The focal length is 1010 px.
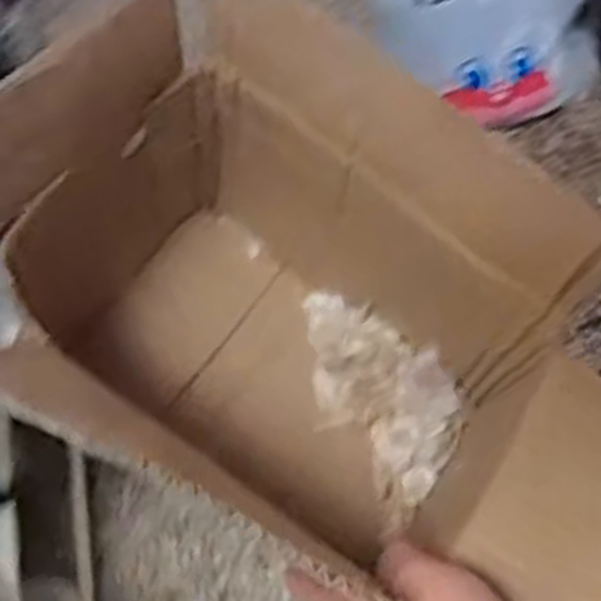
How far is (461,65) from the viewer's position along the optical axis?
1485 mm

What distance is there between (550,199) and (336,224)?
143mm

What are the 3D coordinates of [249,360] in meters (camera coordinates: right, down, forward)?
(-0.027, 0.033, 0.562)

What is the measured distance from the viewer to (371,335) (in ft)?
1.757

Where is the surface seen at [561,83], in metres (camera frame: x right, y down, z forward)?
(0.418, -0.349, 1.568)

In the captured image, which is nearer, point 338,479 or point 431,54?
point 338,479

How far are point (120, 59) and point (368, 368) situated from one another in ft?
0.695

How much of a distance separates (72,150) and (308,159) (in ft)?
0.336

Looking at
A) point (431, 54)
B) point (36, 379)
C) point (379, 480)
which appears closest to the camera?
point (36, 379)

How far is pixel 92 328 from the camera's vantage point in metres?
0.545

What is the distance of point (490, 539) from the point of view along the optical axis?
38.1cm

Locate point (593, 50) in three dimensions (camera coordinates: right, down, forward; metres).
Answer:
(0.466, -0.400, 1.552)

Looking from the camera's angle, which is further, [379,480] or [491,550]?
[379,480]

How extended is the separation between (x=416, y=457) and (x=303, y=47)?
0.759 feet

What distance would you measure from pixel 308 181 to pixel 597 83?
1.271 meters

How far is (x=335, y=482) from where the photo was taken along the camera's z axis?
20.73 inches

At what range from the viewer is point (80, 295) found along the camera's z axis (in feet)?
1.734

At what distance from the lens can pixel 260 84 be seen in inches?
17.47

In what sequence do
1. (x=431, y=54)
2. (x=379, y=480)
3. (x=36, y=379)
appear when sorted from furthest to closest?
(x=431, y=54) → (x=379, y=480) → (x=36, y=379)

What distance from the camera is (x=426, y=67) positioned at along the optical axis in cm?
148.0

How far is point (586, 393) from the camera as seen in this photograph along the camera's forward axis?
40.4cm

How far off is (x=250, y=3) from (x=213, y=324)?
0.206 m
